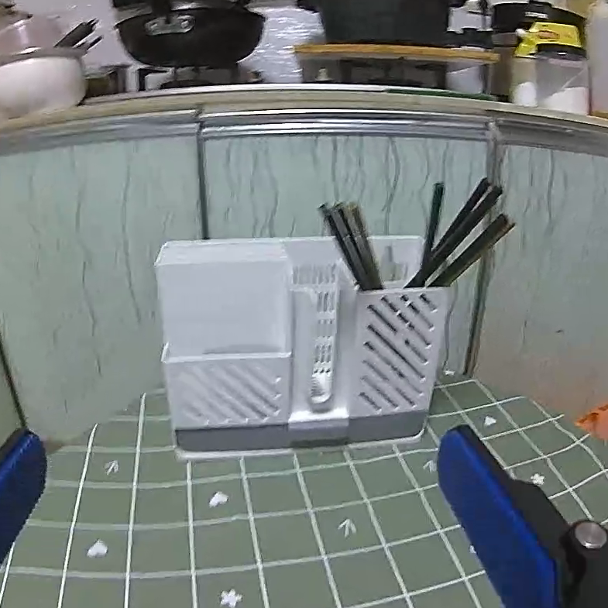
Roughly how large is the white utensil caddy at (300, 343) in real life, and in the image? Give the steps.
Real size ≈ 24.4 cm
Edge pixels: (164, 348), (445, 338)
Apparent size = sqrt((445 - 164)^2 + (348 - 338)^2) = 281 px
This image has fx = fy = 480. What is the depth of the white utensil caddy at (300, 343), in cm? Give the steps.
Depth = focal length * real size / apparent size = 480 * 24.4 / 281 = 41.7 cm
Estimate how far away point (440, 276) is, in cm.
36.4
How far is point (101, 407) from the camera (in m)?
0.93
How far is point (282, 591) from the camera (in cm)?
29.0
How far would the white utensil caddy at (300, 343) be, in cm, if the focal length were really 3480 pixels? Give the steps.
Depth = focal length * real size / apparent size = 3480 * 24.4 / 281 = 302.2 cm
